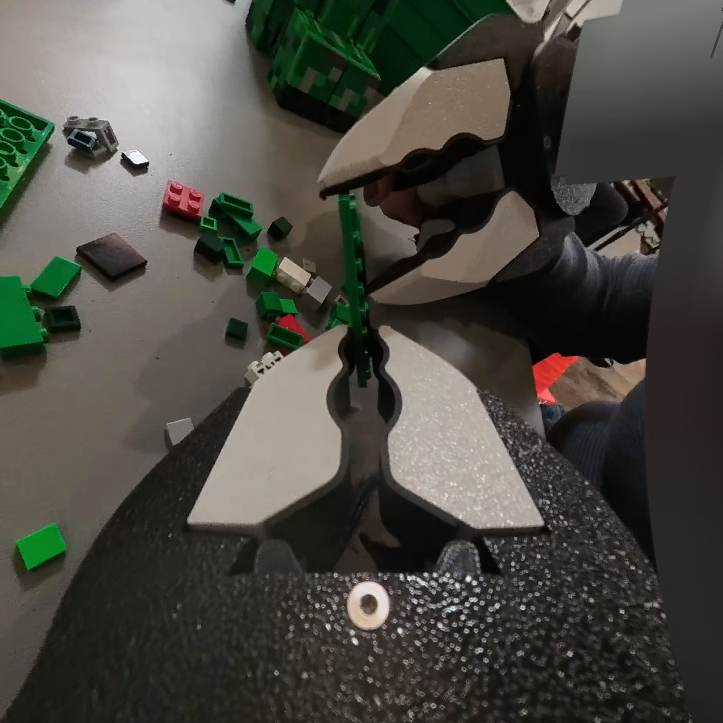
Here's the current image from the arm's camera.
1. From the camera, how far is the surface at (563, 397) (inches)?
Close to 77.4in.
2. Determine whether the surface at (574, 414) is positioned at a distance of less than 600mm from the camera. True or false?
True
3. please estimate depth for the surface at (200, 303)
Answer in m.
Roughly 0.153m from the viewpoint.
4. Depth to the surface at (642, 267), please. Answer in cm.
It's 31.2cm away.
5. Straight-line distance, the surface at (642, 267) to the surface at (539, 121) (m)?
Roughly 0.240m.
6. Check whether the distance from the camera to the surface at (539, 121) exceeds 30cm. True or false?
False
